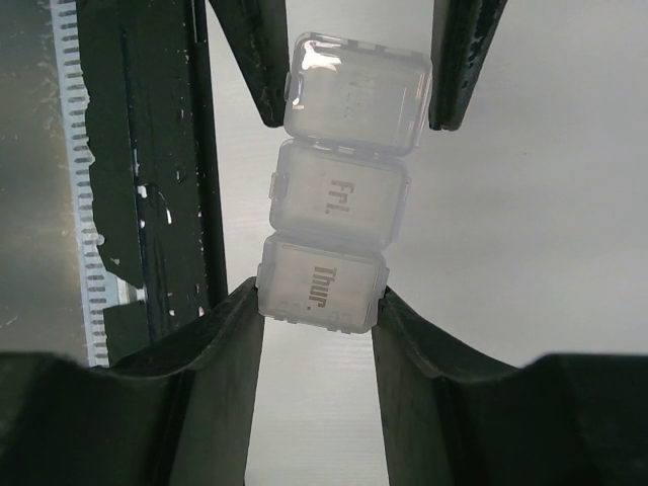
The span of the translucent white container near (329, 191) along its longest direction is 4.2cm.
